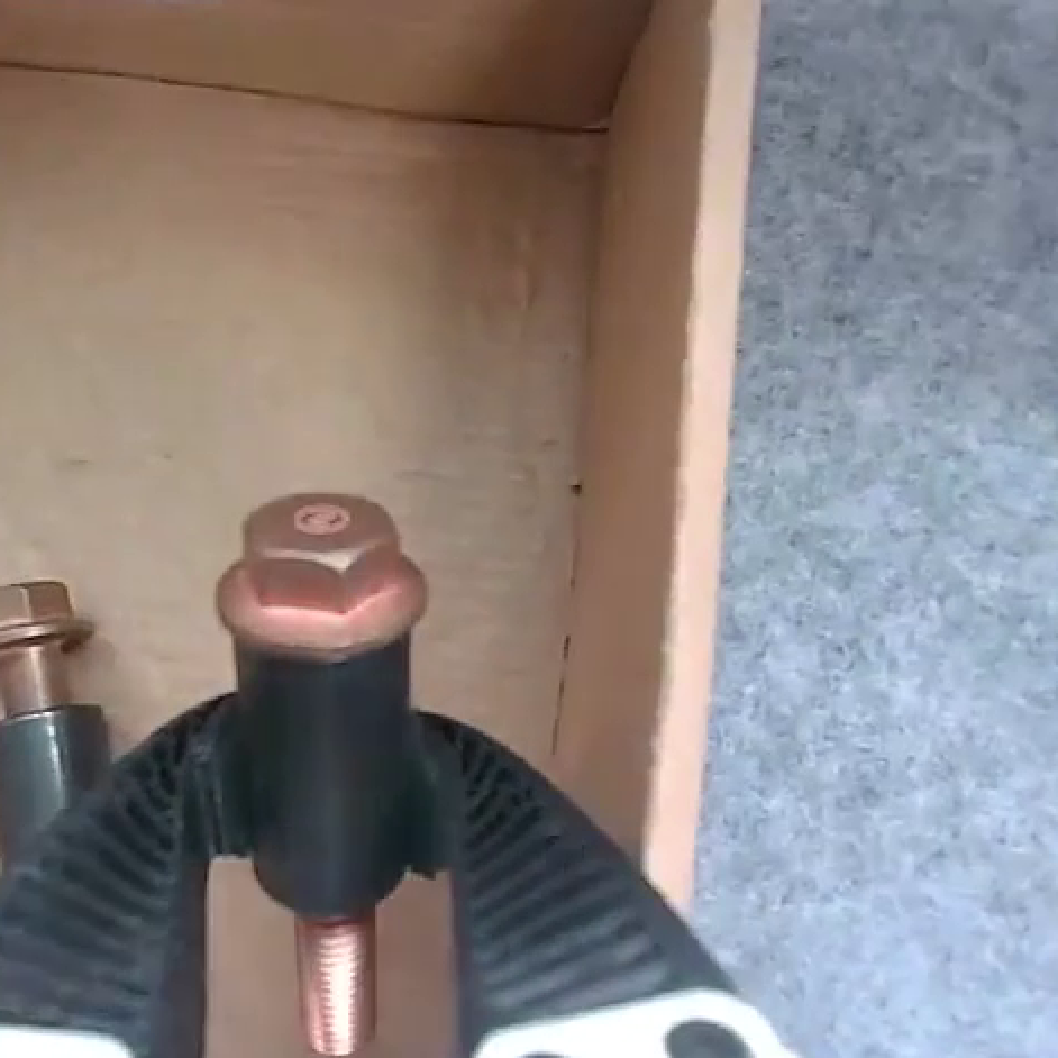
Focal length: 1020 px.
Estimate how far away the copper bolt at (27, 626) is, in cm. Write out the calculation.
True size ≈ 2.1 cm
Opposite edges: (3, 704), (42, 579)
Apparent size = sqrt((42 - 3)^2 + (704 - 579)^2) = 131 px
Distance from the camera = focal length * true size / apparent size = 1020 * 2.1 / 131 = 16.4 cm
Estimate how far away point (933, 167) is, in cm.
18.1
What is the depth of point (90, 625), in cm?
17.1
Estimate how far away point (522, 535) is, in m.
0.172
